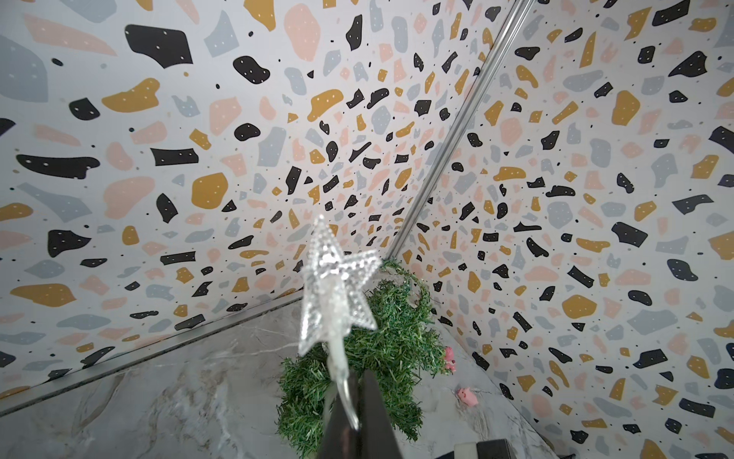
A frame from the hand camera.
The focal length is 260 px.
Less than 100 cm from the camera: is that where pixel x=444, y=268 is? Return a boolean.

true

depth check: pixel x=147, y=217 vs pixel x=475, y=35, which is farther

pixel x=475, y=35

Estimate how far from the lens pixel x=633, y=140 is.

50.9 cm

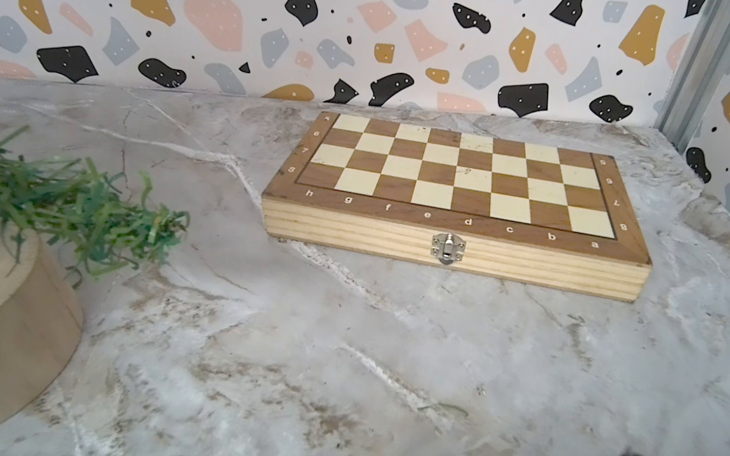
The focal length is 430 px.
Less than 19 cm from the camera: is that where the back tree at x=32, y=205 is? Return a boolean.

true

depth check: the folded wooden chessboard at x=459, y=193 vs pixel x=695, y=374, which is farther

the folded wooden chessboard at x=459, y=193

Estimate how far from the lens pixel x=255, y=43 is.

46.6 cm

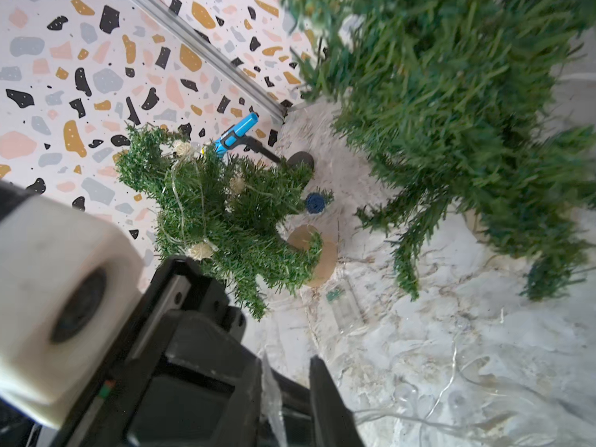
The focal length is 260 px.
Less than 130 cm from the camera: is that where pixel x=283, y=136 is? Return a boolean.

true

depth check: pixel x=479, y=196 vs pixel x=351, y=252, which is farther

pixel x=351, y=252

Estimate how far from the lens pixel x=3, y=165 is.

52.1 cm

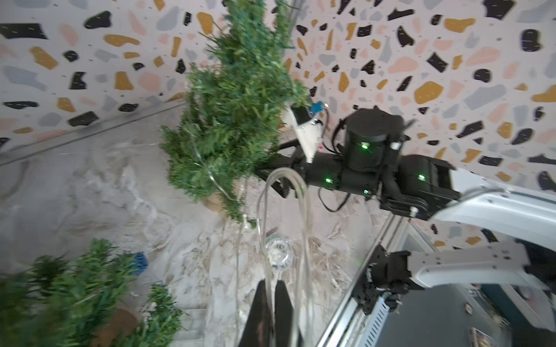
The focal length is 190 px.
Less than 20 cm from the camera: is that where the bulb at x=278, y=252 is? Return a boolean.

false

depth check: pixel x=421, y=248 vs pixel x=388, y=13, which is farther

pixel x=421, y=248

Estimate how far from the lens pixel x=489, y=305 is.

69.1 cm

